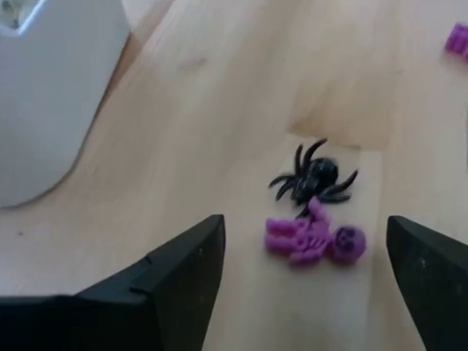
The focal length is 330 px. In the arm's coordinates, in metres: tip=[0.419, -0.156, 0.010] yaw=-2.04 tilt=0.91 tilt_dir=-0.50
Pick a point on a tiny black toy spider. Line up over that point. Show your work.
Tiny black toy spider: pixel (313, 178)
Going straight down, the gripper lands at: (307, 230)
Offset right in the picture: about 0.004 m
Offset up in the picture: about 0.023 m
Picture right, in the arm's axes = (cos(yaw), sin(yaw)) = (cos(-2.04), sin(-2.04)) = (-0.452, -0.892)
Picture up, in the arm's axes = (-sin(yaw), cos(yaw)) = (0.892, -0.452)
Move = offset right * picture right + offset up * picture up = 0.004 * (-0.452, -0.892) + 0.023 * (0.892, -0.452) = (0.019, -0.014) m
Goal = tip + move = (0.419, -0.156) + (0.019, -0.014) = (0.438, -0.170) m
Length of the move = sqrt(0.019^2 + (-0.014)^2) = 0.024 m
Lined up before the move (within 0.02 m)? 0.024 >= 0.02, so no
